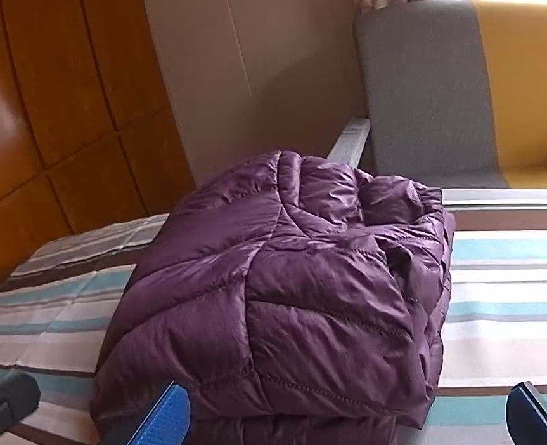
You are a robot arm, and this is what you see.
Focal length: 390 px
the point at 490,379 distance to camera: 8.8 in
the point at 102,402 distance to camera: 8.9 in
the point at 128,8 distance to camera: 57.4 in
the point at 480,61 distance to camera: 37.2 in
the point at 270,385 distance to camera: 7.3 in
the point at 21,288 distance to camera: 27.5 in
